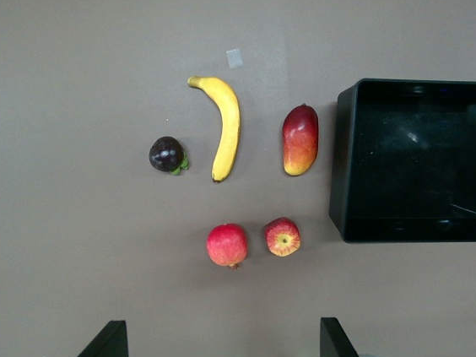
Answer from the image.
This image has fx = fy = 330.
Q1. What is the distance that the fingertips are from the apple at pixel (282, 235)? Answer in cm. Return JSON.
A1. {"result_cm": 42.7}

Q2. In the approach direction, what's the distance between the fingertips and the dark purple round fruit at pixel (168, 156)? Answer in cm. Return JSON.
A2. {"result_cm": 40.9}

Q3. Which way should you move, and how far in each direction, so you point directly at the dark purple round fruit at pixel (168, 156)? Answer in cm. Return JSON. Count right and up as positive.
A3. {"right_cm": -12.5, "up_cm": 10.6}

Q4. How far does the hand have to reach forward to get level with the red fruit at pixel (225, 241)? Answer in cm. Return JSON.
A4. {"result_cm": 41.6}

